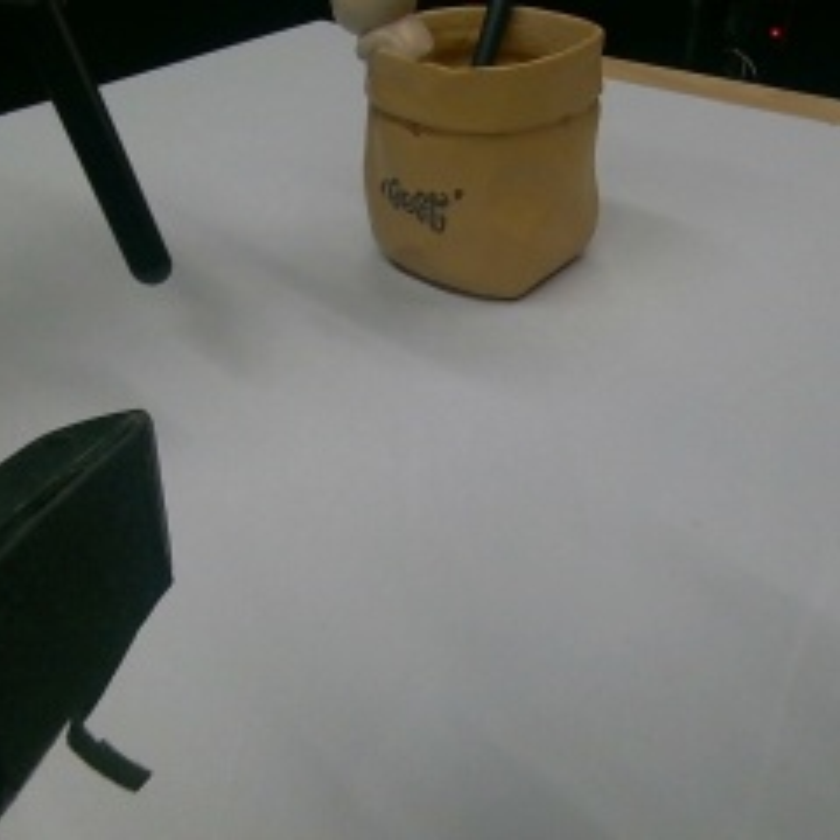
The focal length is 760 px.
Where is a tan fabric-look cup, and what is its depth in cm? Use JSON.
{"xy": [477, 152], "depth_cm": 22.9}
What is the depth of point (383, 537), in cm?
18.3
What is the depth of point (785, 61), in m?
1.681
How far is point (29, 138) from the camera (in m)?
0.415
